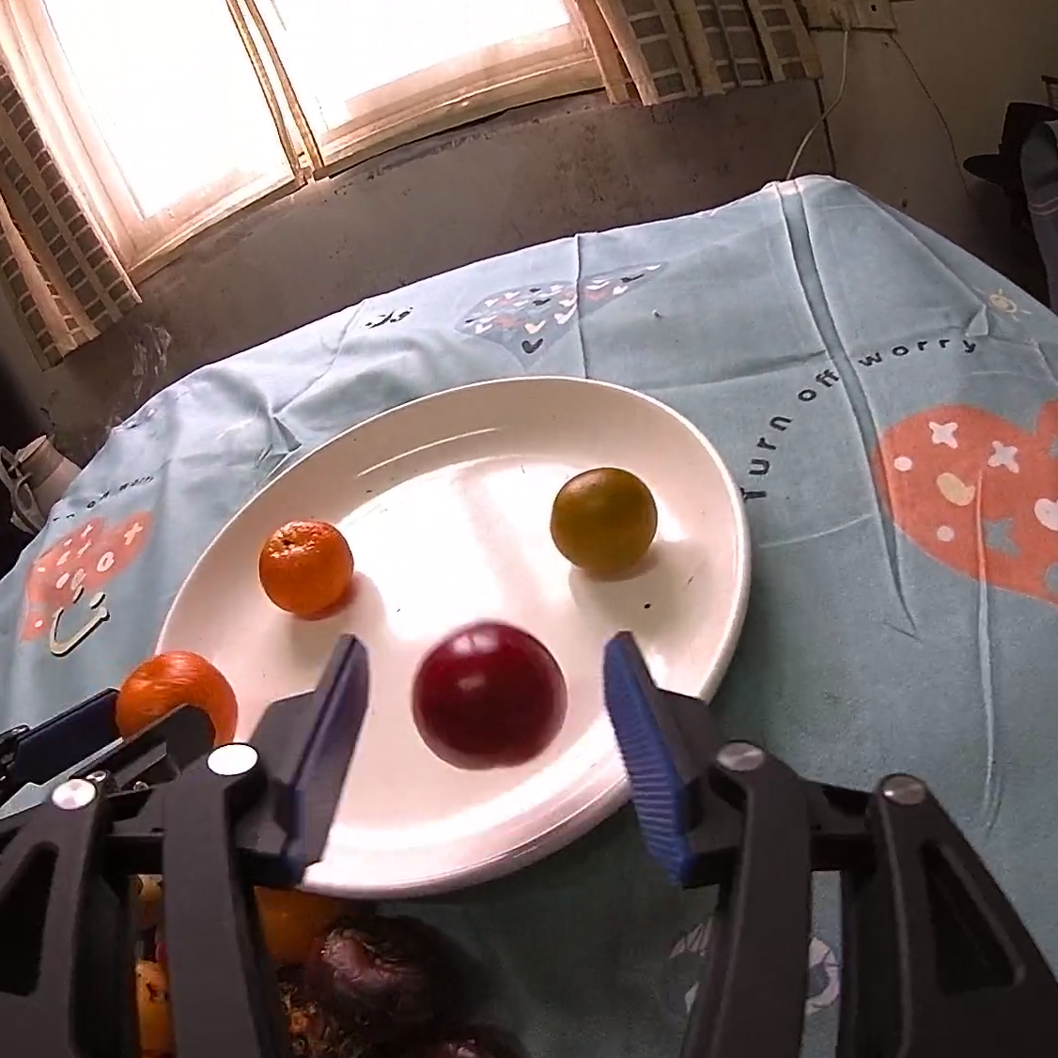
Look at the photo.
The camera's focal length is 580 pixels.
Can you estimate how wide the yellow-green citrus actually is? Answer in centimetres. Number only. 3.9
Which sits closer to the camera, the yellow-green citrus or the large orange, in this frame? large orange
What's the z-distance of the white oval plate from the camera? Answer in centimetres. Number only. 18.8
